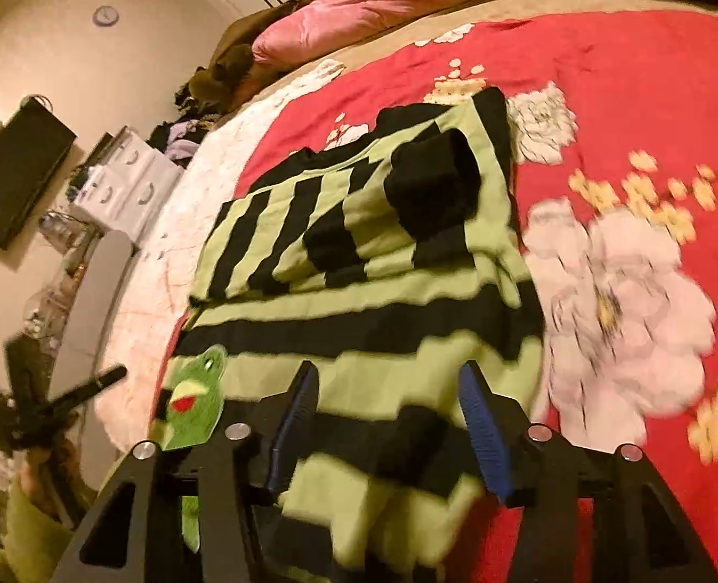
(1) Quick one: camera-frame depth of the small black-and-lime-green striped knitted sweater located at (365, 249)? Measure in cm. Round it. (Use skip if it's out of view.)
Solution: about 26 cm
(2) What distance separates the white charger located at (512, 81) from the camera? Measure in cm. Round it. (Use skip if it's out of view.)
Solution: skip
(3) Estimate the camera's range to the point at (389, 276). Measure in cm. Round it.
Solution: about 25 cm
